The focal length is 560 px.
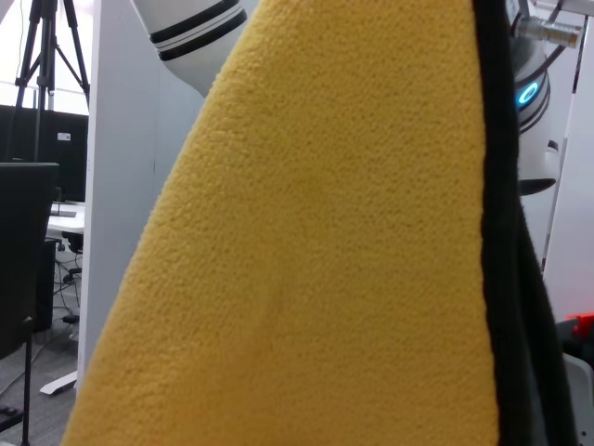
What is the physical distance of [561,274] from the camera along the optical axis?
597 millimetres

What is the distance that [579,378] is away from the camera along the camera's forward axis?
410 millimetres

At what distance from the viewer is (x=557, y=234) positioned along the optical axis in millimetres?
595

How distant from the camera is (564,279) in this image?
1.956 ft

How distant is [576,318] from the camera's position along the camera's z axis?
53.2 centimetres

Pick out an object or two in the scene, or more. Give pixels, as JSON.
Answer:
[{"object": "towel", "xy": [325, 261]}]
